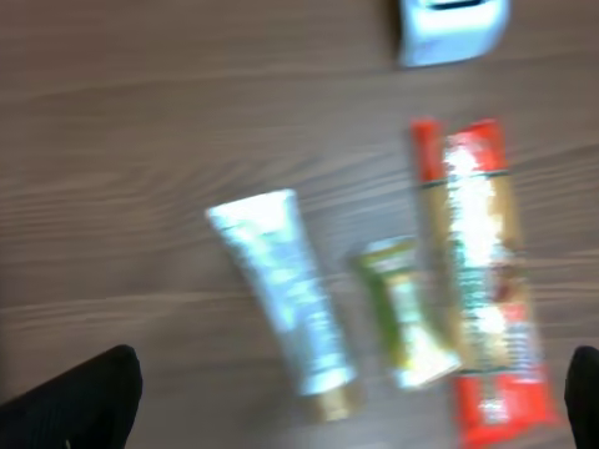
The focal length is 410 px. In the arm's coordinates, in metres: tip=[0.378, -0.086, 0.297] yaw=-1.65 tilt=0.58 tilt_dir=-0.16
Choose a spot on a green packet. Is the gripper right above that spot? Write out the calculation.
Green packet: pixel (422, 356)
Where the gripper would land: (328, 296)
Gap right in the picture ≈ 0.081 m
Gap up in the picture ≈ -0.047 m
Picture right, in the arm's axes = (cos(yaw), sin(yaw)) = (cos(-1.65), sin(-1.65)) = (-0.079, -0.997)
Picture up, in the arm's axes = (-sin(yaw), cos(yaw)) = (0.997, -0.079)
Move = gap right · picture right + gap up · picture up = 0.081 · (-0.079, -0.997) + (-0.047) · (0.997, -0.079) = (-0.053, -0.077) m
Goal = tip + move = (0.378, -0.086) + (-0.053, -0.077) = (0.325, -0.163) m
Distance to move = √((-0.053)² + (-0.077)²) = 0.093 m
Lined up (within 0.02 m)? 0.093 ≥ 0.02, so no
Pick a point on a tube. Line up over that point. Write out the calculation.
Tube: pixel (258, 225)
Where the gripper would land: (328, 296)
Gap right in the picture ≈ -0.064 m
Gap up in the picture ≈ 0.065 m
Picture right, in the arm's axes = (cos(yaw), sin(yaw)) = (cos(-1.65), sin(-1.65)) = (-0.079, -0.997)
Picture up, in the arm's axes = (-sin(yaw), cos(yaw)) = (0.997, -0.079)
Move = gap right · picture right + gap up · picture up = -0.064 · (-0.079, -0.997) + 0.065 · (0.997, -0.079) = (0.070, 0.059) m
Goal = tip + move = (0.378, -0.086) + (0.070, 0.059) = (0.448, -0.027) m
Distance to move = √(0.070² + 0.059²) = 0.092 m
Already lined up (within 0.02 m)? 0.092 ≥ 0.02, so no
